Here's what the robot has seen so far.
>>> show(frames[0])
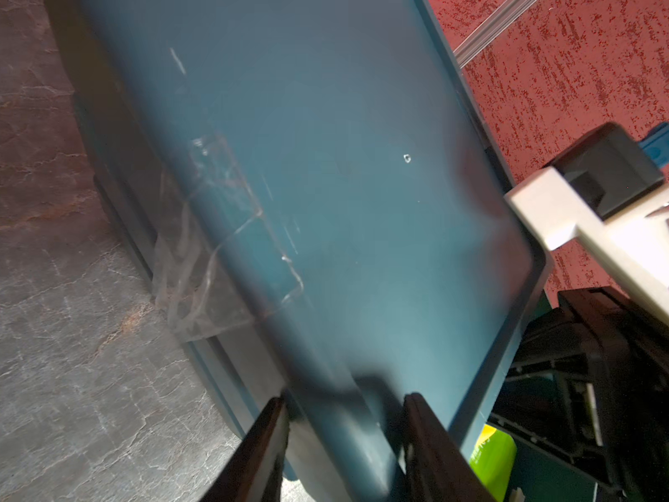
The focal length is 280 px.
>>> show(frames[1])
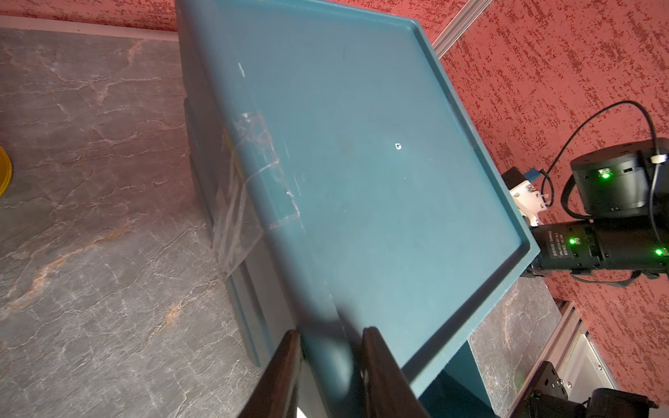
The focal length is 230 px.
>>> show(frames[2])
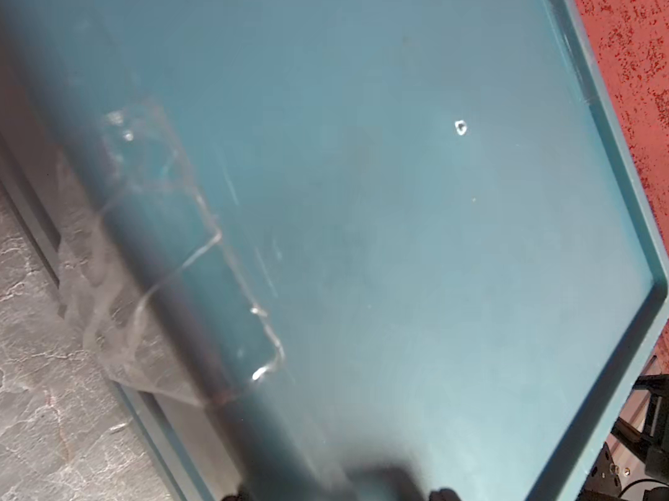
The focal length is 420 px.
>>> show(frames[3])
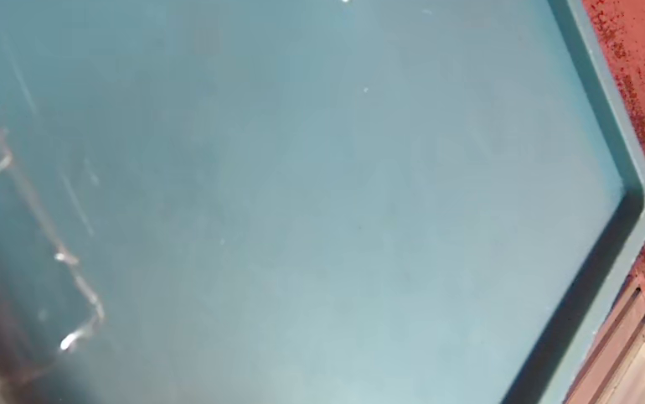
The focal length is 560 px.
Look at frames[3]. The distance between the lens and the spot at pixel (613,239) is 7.9 inches.
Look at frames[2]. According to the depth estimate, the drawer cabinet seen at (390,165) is 4.3 inches from the camera.
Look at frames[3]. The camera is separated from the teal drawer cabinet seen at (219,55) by 4.0 inches.
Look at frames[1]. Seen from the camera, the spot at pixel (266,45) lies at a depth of 4.9 inches.
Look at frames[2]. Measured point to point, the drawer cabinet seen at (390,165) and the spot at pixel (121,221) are 2.6 inches apart.
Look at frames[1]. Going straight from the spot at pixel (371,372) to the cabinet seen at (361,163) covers 3.6 inches.
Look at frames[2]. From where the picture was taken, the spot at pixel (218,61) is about 3.3 inches away.
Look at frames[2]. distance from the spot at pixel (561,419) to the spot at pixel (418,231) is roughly 3.1 inches
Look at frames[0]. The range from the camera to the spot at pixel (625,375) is 4.7 inches.
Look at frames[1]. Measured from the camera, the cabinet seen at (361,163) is 5.1 inches away.
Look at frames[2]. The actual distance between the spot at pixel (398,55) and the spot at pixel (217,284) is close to 3.2 inches.
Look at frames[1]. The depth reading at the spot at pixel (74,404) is 7.9 inches.
